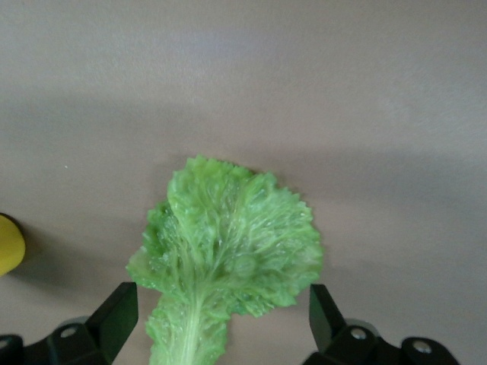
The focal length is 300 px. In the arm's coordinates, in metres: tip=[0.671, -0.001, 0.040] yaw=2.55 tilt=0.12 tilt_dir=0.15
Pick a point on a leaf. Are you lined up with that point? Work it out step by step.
Leaf: at (229, 242)
Going straight down, the gripper lands at: (230, 272)
Gap right in the picture ~ -0.001 m
Gap up in the picture ~ 0.017 m
Picture right, in the arm's axes = (cos(yaw), sin(yaw)) = (cos(2.55), sin(2.55)) = (-0.830, 0.558)
Picture up, in the arm's axes = (-sin(yaw), cos(yaw)) = (-0.558, -0.830)
Move = gap right * picture right + gap up * picture up = -0.001 * (-0.830, 0.558) + 0.017 * (-0.558, -0.830) = (-0.009, -0.015) m
Goal = tip + move = (0.671, -0.001) + (-0.009, -0.015) = (0.662, -0.016) m
Length of the move = sqrt((-0.009)**2 + (-0.015)**2) = 0.017 m
Lined up (within 0.02 m)? 0.017 < 0.02, so yes
